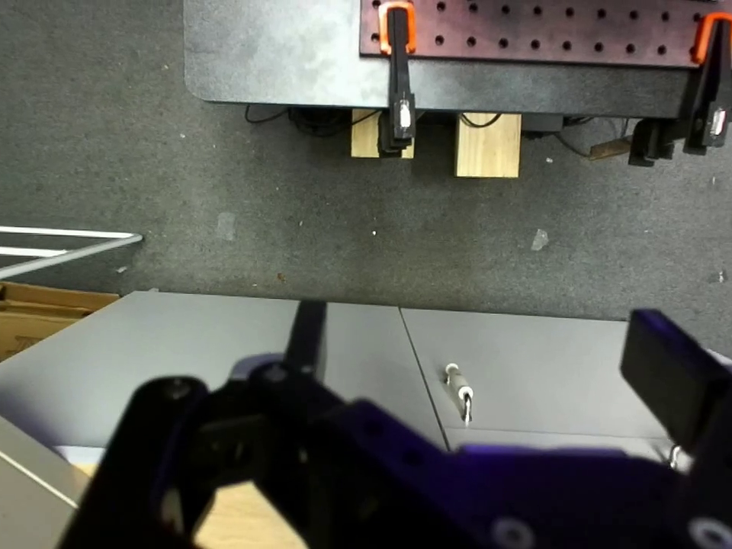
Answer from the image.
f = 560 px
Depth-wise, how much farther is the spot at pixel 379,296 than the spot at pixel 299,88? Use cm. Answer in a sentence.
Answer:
The distance from the camera to the spot at pixel 379,296 exceeds that to the spot at pixel 299,88 by 81 cm.
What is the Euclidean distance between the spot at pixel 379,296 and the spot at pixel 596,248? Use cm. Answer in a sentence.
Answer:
The Euclidean distance from the spot at pixel 379,296 to the spot at pixel 596,248 measures 49 cm.
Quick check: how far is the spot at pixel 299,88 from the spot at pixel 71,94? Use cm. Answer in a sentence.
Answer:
Measured point to point, the spot at pixel 299,88 and the spot at pixel 71,94 are 96 cm apart.
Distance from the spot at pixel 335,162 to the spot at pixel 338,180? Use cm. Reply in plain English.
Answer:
Straight-line distance, the spot at pixel 338,180 to the spot at pixel 335,162: 4 cm.
